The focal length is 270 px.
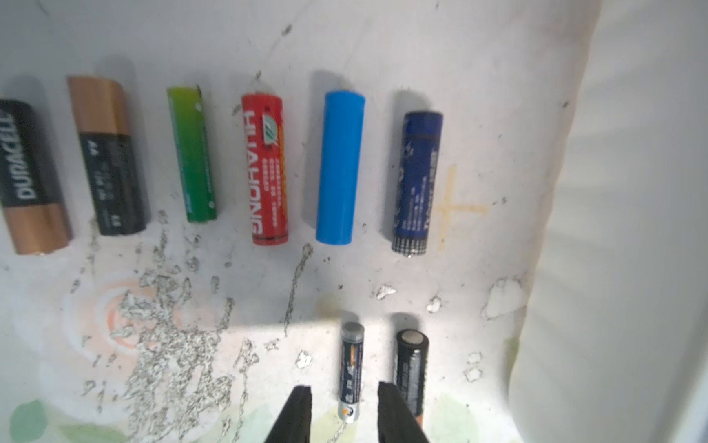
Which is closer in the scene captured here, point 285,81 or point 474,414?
point 285,81

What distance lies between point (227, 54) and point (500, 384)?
174 millimetres

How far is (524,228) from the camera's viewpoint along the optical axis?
0.380 ft

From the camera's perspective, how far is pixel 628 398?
6.8 cm

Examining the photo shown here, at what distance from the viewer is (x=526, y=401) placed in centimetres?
11.2

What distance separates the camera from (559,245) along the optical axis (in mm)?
104

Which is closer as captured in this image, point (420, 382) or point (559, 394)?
point (559, 394)

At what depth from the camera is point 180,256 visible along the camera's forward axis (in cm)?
10.8

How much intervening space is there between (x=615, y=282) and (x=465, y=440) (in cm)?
10.8

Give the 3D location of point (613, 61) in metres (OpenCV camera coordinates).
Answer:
(0.080, -0.046, 0.089)

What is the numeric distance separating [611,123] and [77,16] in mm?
173

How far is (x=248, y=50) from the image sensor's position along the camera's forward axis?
0.312 ft

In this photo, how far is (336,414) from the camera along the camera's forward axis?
12.9 centimetres

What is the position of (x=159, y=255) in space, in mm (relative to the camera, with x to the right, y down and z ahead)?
(-78, 13, 108)

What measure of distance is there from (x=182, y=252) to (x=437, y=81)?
116 mm

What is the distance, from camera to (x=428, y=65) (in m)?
0.101

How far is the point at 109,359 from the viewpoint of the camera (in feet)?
0.378

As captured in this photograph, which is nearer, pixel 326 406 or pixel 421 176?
pixel 421 176

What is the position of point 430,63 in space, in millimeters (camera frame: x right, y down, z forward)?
(27, -53, 100)

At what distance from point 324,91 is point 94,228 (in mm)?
102

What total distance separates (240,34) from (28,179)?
0.279ft
